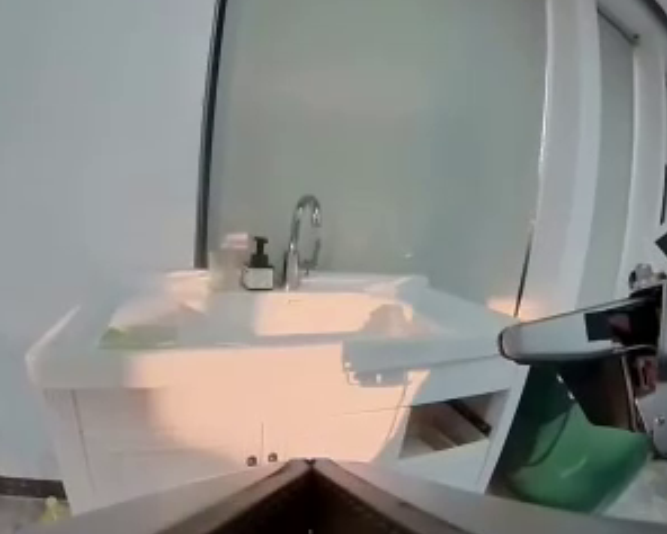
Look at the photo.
(1) Estimate the depth separation of the spot at (368, 230) relative to the spot at (476, 332).
Solution: 0.53 m.
(2) distance camera the spot at (79, 370)
Solution: 0.37 m.
(3) the depth at the spot at (427, 179)?
Solution: 1.27 m.
(4) how far away is the spot at (386, 210) from the spot at (530, 203)
Solution: 0.83 m.
(5) How far from the spot at (476, 332) is the spot at (79, 370)?
Solution: 0.71 m.
(6) I want to know how far the spot at (427, 179) is from the spot at (368, 230).
Solution: 0.32 m.
(7) What distance separates the spot at (530, 203) from the camera?
Solution: 1.53 m.
(8) Camera-to-spot at (246, 1) range?
Solution: 0.93 m.
